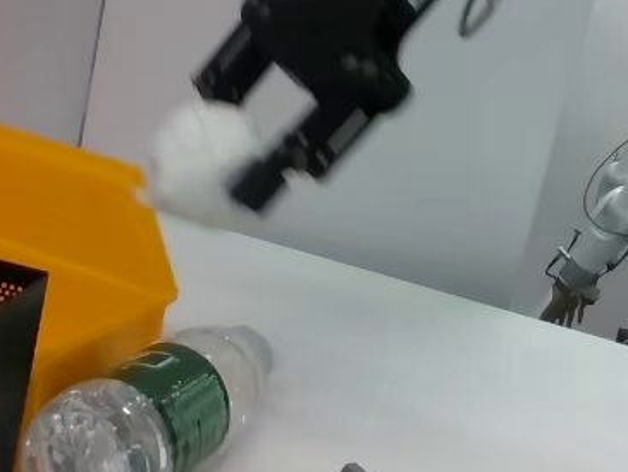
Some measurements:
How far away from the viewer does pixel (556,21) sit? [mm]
848 mm
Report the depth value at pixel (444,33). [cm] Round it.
87 cm
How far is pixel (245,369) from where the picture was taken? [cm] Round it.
53 cm
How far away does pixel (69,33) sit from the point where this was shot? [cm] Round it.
87 cm
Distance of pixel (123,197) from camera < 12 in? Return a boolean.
false
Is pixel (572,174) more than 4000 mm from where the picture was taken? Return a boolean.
false
